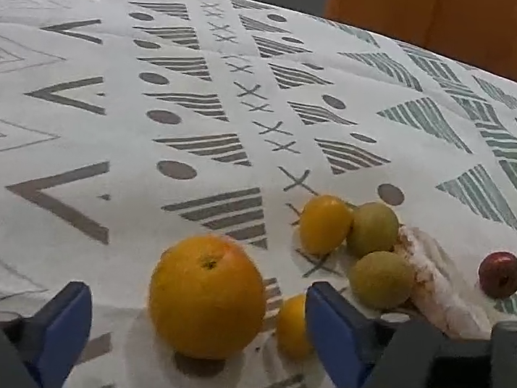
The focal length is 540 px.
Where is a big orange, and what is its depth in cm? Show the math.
Position in the image: (207, 296)
Endpoints: (202, 360), (212, 235)
Apparent size = sqrt((212 - 202)^2 + (360 - 235)^2) = 125 px
Real size ≈ 4.3 cm
Distance = focal length * real size / apparent size = 540 * 4.3 / 125 = 18.6 cm
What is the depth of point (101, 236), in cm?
21.4
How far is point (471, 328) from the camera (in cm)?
20.6
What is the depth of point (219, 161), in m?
0.27
